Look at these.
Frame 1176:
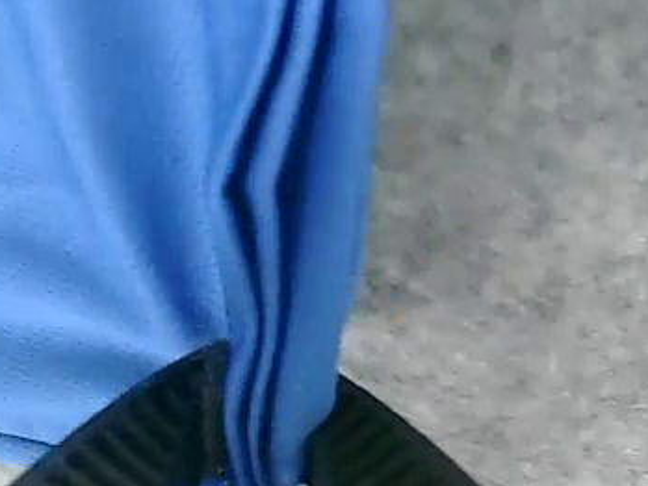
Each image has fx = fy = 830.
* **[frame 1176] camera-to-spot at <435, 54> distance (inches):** 5.0
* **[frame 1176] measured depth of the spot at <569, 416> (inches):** 6.5
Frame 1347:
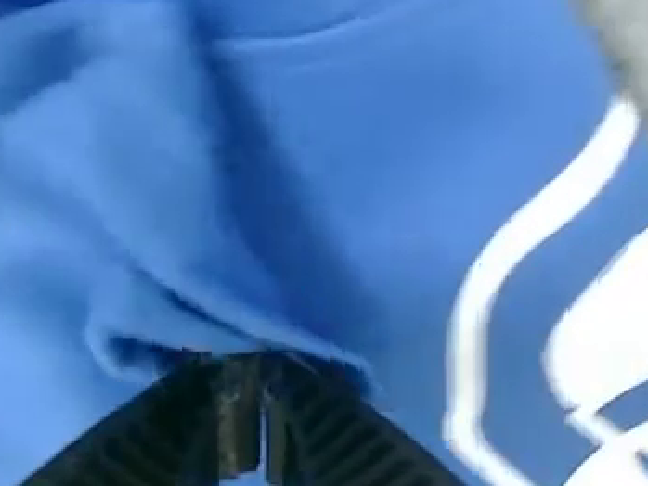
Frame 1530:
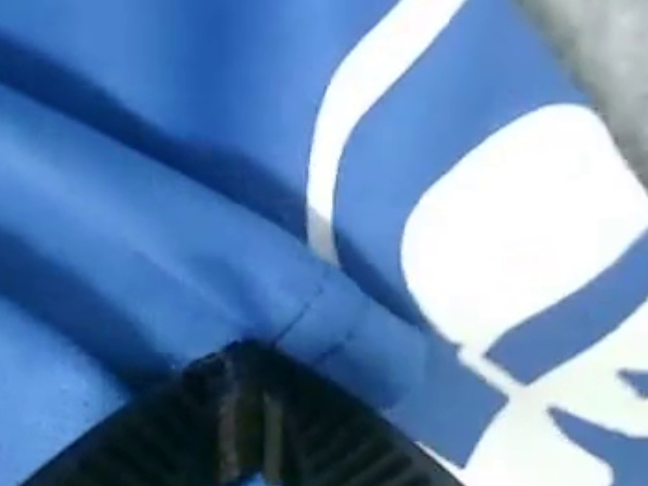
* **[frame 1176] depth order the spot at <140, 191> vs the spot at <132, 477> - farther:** spot at <140, 191>
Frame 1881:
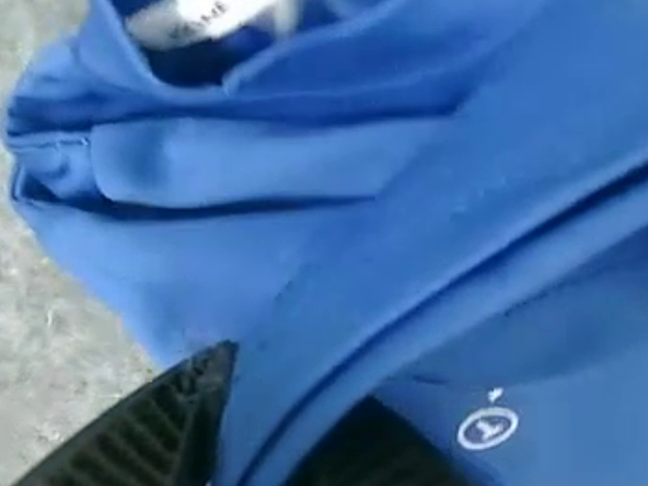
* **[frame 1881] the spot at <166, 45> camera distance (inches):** 6.3
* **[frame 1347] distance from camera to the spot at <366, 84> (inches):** 4.6
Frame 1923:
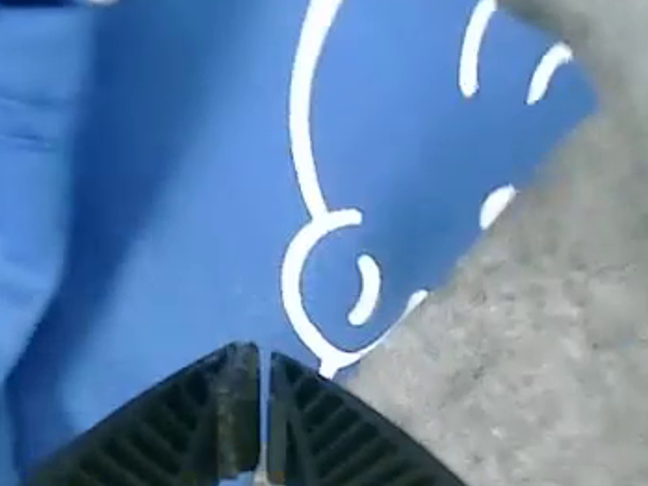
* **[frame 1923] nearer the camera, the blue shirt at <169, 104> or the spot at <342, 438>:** spot at <342, 438>
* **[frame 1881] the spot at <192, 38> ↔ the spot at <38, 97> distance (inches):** 1.4
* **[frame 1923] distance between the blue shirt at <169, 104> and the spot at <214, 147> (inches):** 0.5
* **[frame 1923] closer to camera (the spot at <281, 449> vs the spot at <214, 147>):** spot at <281, 449>
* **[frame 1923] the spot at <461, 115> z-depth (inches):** 6.0
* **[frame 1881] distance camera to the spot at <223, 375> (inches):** 4.9
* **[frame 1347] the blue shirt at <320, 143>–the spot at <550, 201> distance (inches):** 1.4
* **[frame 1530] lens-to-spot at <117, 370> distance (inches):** 4.9
